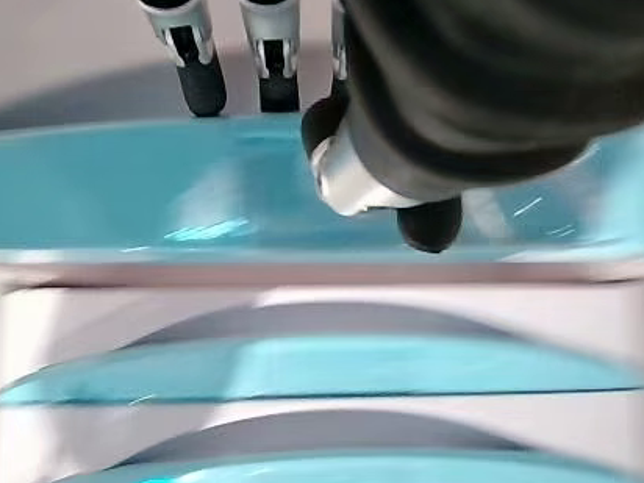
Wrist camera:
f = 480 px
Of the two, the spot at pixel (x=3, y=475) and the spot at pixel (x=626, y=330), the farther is the spot at pixel (x=626, y=330).
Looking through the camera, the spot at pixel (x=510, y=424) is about 31 centimetres away.
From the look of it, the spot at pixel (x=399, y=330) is 31 centimetres from the camera.
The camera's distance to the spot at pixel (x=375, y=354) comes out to 31 centimetres.
